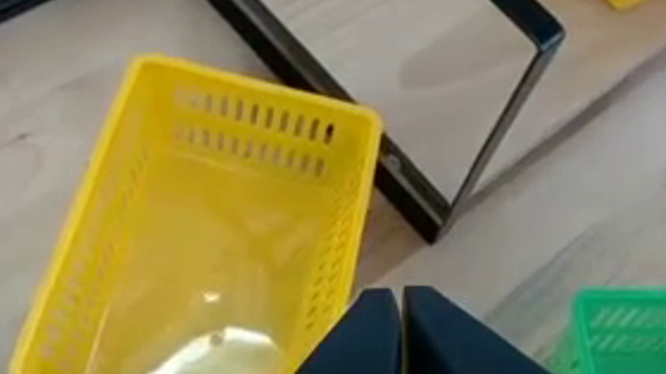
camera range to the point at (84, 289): 31.5 centimeters
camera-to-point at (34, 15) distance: 40.4 centimeters
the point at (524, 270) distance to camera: 38.7 centimeters
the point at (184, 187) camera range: 37.2 centimeters
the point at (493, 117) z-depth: 37.1 centimeters
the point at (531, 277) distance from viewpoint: 38.7 centimeters
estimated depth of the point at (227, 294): 35.3 centimeters
